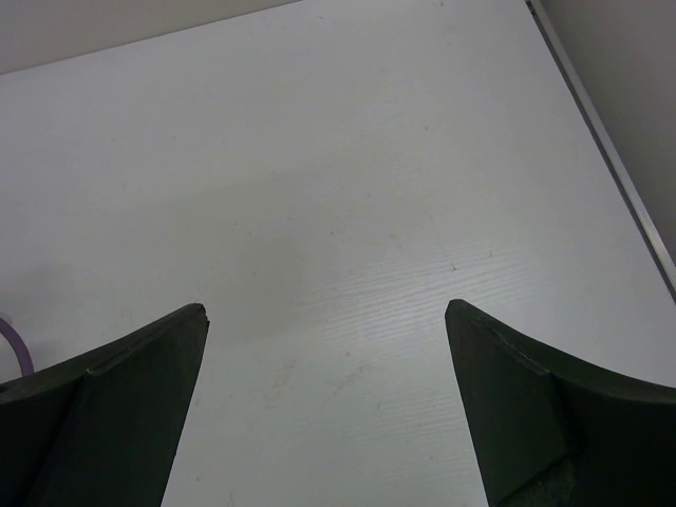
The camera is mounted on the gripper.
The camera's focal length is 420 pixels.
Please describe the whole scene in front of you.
Two dark gripper fingers reach in from the lower corners, with nothing held between them. Below is a mostly bare, pale surface with small specks and marks, and a curved purple edge shows at the far left. A narrow strip runs along the surface's right side, with a plain grey area beyond it.

Estimate the distance from the camera to the spot at pixel (x=490, y=63). (in cm) Answer in a sentence.
The spot at pixel (x=490, y=63) is at a depth of 46.2cm.

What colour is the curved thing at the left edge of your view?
Purple

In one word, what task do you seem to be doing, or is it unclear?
Unclear

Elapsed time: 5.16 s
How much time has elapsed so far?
5.16 s

